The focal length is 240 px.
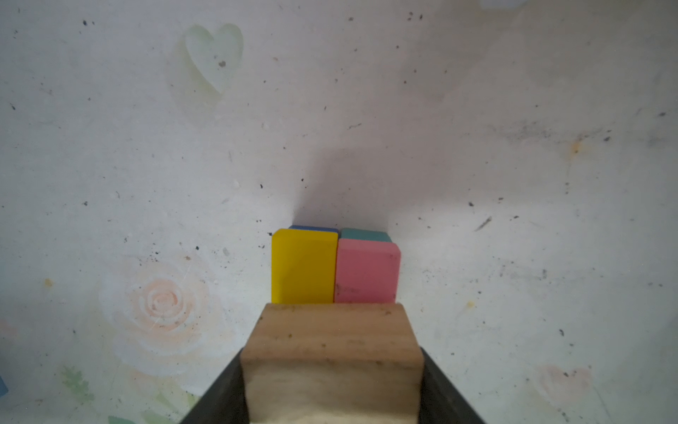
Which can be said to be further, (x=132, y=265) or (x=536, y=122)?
(x=132, y=265)

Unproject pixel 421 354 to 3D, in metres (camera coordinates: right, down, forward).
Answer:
(0.030, 0.041, 0.081)

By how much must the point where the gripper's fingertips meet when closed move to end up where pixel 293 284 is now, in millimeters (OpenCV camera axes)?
(-17, -24, 18)

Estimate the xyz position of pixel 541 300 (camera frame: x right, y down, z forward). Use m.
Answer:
(0.133, 0.045, 0.151)

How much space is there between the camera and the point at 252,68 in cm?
13.4

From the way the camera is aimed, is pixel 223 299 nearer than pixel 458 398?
No

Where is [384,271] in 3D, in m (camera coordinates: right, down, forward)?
(0.023, 0.020, 0.107)

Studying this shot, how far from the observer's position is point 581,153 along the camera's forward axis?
0.434ft

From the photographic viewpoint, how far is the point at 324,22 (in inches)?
5.01

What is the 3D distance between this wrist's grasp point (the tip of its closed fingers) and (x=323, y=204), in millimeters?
82

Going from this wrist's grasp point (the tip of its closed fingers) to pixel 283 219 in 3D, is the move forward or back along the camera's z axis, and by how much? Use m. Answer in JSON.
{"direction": "forward", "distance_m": 0.057}

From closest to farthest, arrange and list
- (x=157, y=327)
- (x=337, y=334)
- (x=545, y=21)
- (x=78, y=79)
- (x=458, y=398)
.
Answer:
1. (x=458, y=398)
2. (x=337, y=334)
3. (x=545, y=21)
4. (x=78, y=79)
5. (x=157, y=327)

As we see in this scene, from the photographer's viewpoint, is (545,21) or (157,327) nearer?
(545,21)

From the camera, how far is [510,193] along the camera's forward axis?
0.139 metres

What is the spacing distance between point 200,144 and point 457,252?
0.171 m

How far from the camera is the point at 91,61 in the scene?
140 millimetres

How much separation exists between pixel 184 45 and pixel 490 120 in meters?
0.176

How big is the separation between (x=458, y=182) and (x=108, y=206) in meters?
0.224

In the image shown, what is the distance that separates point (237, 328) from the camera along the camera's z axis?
0.171 m

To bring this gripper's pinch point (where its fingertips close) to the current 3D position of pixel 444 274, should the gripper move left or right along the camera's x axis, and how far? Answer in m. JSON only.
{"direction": "right", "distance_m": 0.073}

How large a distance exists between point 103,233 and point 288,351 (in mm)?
167

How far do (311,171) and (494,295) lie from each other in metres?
0.138

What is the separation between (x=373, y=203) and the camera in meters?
0.146

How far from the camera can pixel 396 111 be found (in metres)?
0.134

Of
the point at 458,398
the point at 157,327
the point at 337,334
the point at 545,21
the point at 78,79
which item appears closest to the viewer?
the point at 458,398

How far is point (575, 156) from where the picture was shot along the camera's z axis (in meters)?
0.133

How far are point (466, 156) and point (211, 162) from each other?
0.152 m
